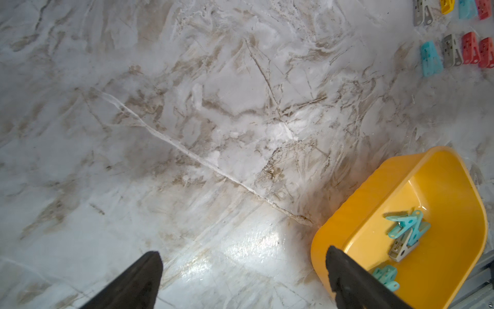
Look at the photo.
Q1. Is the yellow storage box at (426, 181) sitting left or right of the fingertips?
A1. Right.

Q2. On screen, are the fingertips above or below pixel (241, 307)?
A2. Above.

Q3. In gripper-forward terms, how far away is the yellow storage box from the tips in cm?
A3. 17.2 centimeters.

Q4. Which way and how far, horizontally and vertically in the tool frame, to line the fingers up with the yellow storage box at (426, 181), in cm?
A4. Right 29.3 centimeters, down 6.7 centimeters.

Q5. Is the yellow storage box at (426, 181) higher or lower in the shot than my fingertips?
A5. Higher.

